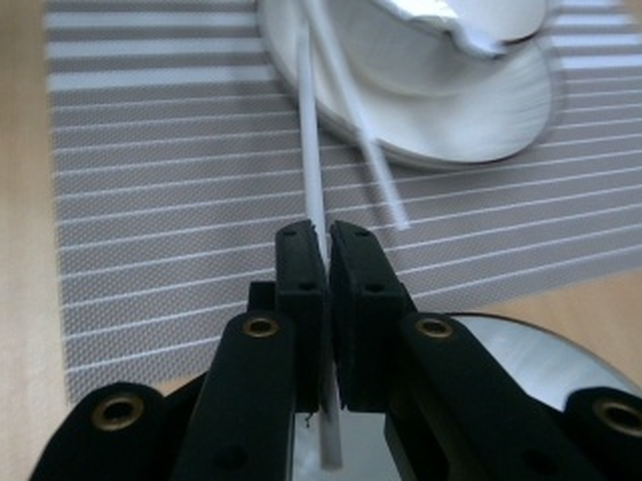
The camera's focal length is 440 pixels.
For the surface at 65,309 versus the surface at 249,61, closer to the camera is the surface at 65,309.
Along the camera's viewing axis, the surface at 181,203 is 0.199 metres out.
Measured from the camera, the surface at 580,105 sits behind the surface at 227,151 by 0.101 metres.
